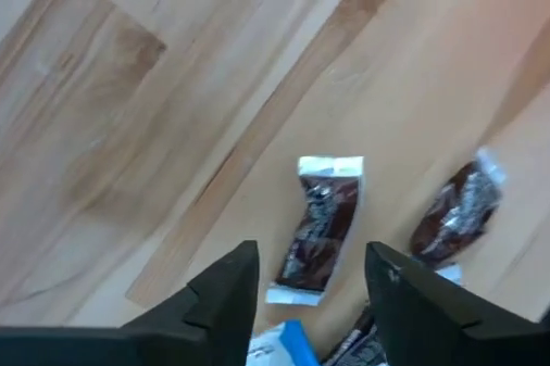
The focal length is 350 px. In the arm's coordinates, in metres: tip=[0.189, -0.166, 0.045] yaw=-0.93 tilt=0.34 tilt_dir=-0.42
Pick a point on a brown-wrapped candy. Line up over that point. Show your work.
Brown-wrapped candy: at (463, 206)
Where the gripper would land: (268, 217)
Offset right in the image ~ 0.098 m
Offset up in the image ~ 0.001 m
Image right, in the arm's axes = (cos(yaw), sin(yaw)) = (cos(-0.93), sin(-0.93)) = (0.598, -0.802)
Image up, in the arm's axes = (-sin(yaw), cos(yaw)) = (0.802, 0.598)
Move = offset right * image right + offset up * image up = 0.098 * (0.598, -0.802) + 0.001 * (0.802, 0.598) = (0.059, -0.078) m
Target = tip + move = (0.189, -0.166) + (0.059, -0.078) = (0.248, -0.244) m
Length of the move = sqrt(0.059**2 + (-0.078)**2) = 0.098 m
Lined up before moving (within 0.02 m)? 0.098 >= 0.02, so no
